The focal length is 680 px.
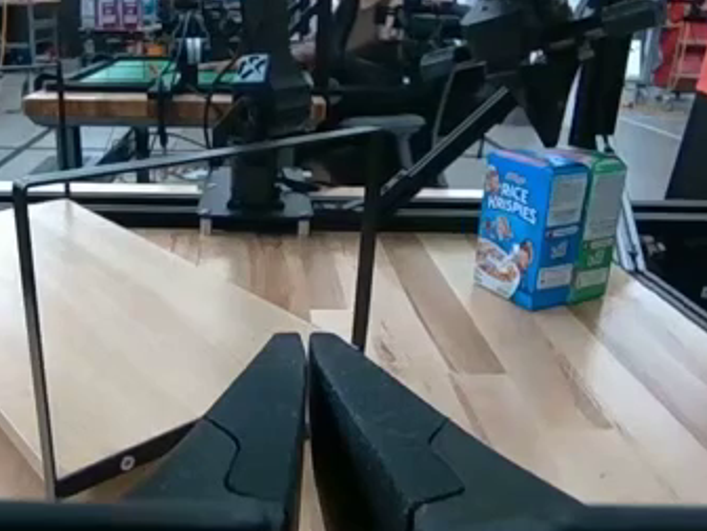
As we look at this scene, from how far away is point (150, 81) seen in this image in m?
1.787

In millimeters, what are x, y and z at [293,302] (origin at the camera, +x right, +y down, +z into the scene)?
(-53, 31, 586)

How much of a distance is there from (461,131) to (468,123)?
1.1 cm

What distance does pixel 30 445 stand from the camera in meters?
0.314

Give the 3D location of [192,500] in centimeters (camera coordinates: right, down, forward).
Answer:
(-1.3, 1.9, 5.5)

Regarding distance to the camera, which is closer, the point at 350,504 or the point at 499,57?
the point at 350,504

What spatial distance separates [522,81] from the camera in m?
0.570

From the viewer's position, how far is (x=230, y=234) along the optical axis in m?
0.735

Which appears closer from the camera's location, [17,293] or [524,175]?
[17,293]

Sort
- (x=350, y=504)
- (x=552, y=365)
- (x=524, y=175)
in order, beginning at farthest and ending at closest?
(x=524, y=175) → (x=552, y=365) → (x=350, y=504)

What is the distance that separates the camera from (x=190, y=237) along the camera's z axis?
28.34 inches

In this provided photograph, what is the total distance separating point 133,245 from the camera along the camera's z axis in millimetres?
558

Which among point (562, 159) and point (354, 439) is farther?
point (562, 159)

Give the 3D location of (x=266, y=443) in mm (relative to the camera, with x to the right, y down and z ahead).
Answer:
(-9, 18, 68)

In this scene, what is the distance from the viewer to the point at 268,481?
0.061 metres

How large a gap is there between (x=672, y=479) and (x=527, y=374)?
11.9 centimetres

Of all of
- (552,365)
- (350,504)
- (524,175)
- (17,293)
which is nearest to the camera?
(350,504)

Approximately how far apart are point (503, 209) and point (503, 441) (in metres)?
0.239

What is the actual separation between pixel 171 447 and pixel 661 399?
331 mm

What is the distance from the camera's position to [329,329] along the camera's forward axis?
1.786 ft

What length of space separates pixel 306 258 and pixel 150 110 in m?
1.155

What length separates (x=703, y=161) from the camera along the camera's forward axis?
3536 millimetres
